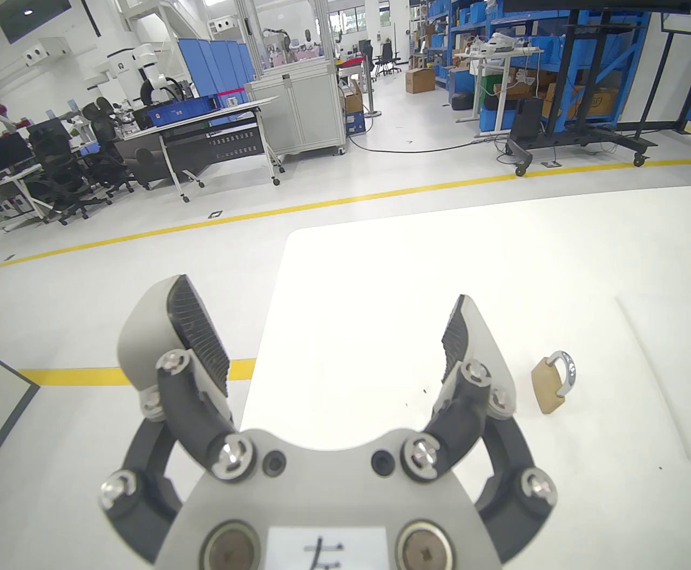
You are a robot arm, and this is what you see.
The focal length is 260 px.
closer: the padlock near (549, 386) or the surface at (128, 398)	The padlock near (549, 386).
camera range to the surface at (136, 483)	6cm.
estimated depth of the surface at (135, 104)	306cm.
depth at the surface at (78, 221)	306cm.
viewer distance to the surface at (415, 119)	372cm.
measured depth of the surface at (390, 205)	203cm.
